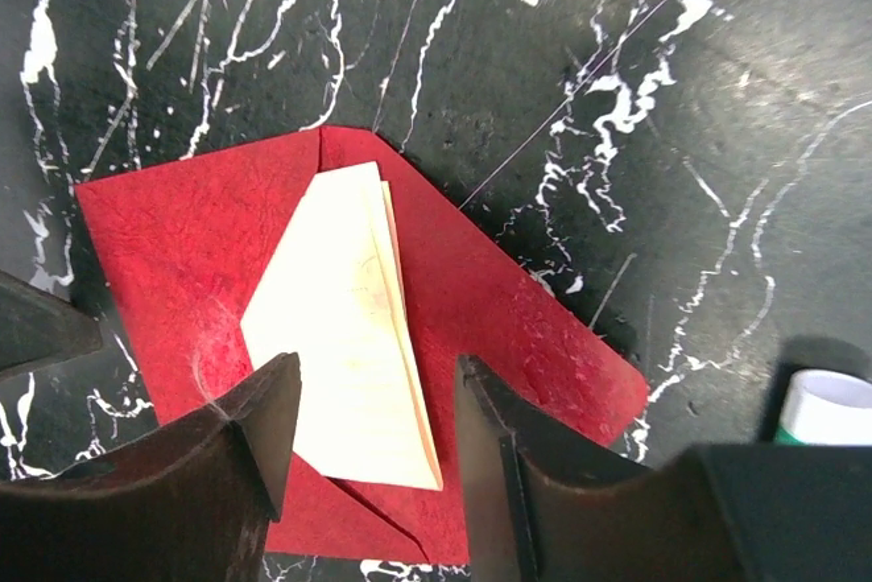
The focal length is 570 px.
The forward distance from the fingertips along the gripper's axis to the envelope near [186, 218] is 7 centimeters.
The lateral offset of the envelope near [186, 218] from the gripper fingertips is 7 centimeters to the left.
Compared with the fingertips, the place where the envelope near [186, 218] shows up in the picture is higher.
